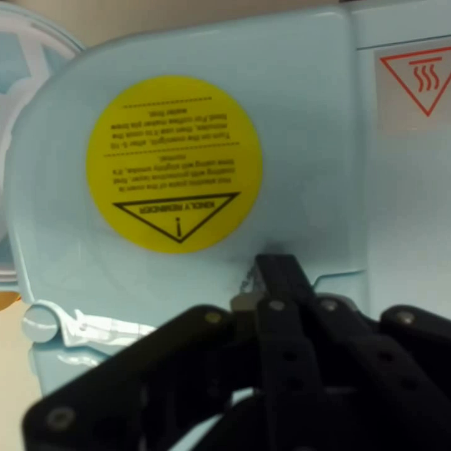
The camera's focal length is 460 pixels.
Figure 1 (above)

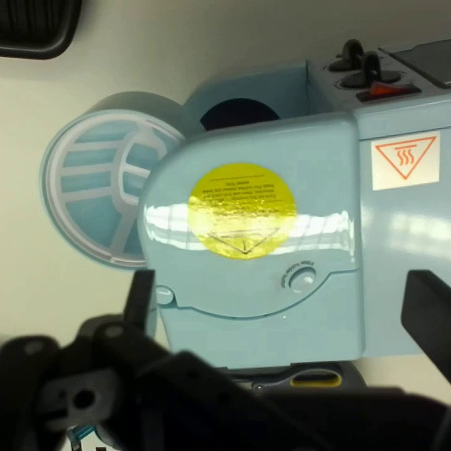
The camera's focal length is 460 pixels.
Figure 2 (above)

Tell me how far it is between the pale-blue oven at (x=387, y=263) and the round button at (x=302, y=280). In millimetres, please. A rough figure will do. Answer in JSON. {"estimate_mm": 54}
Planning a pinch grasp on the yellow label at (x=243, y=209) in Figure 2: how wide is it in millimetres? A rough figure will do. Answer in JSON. {"estimate_mm": 65}
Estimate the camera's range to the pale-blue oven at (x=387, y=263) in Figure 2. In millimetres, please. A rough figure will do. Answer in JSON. {"estimate_mm": 290}
